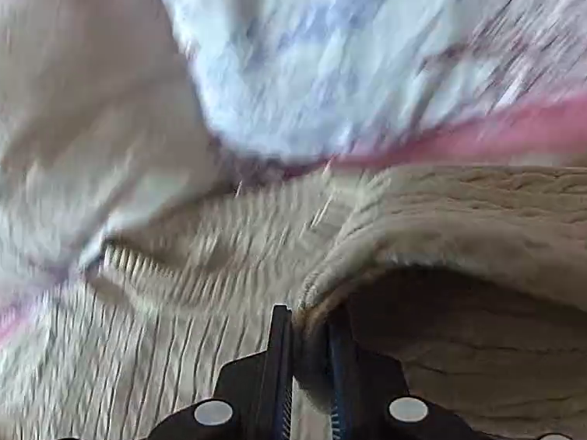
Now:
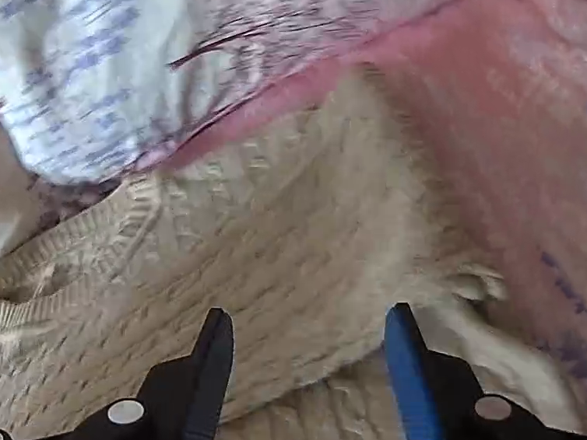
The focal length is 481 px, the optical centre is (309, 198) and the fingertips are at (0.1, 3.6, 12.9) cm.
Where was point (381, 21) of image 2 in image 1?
out of view
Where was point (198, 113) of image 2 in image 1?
[430, 121]
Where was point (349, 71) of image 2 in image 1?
out of view
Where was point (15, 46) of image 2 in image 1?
out of view
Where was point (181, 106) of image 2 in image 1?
[415, 108]
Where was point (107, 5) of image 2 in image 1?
out of view
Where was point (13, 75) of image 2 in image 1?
[216, 26]
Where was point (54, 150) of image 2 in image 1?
[248, 116]
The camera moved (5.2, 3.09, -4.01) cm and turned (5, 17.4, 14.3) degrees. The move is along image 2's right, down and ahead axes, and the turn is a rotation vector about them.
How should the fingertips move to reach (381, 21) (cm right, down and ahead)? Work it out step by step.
Match in image 1: out of view, so can't triangulate
Estimated depth ≈ 29.1 cm
Right of the camera ≈ 4.6 cm
Down from the camera ≈ -11.4 cm
From the fingertips = (right, down, depth) - fingertips = (4.6, -11.4, 29.1) - (0.1, 3.6, 12.9) = (4.5, -15.0, 16.2) cm
Would closing now pinch that exact spot? no
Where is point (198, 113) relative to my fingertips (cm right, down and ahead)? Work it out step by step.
Match in image 1: (430, 121)
Lens distortion: too large to triangulate
Estimated depth ≈ 31.5 cm
Right of the camera ≈ -7.5 cm
Down from the camera ≈ -5.7 cm
From the fingertips = (right, down, depth) - fingertips = (-7.5, -5.7, 31.5) - (0.1, 3.6, 12.9) = (-7.6, -9.3, 18.6) cm
Would closing now pinch that exact spot? no
